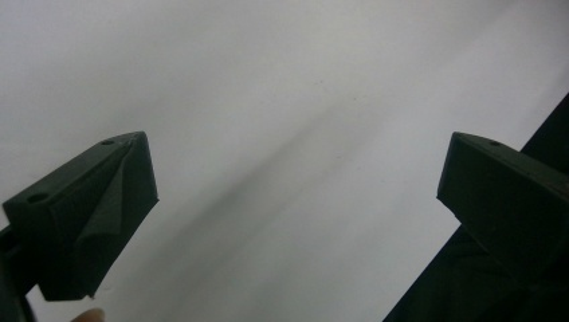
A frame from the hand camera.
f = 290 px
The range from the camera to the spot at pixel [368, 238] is 6 in.
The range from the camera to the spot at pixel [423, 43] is 7 in.
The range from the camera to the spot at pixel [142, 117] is 5 in.
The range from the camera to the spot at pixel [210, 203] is 5 in.
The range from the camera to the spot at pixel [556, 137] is 8 in.
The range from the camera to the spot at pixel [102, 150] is 3 in.
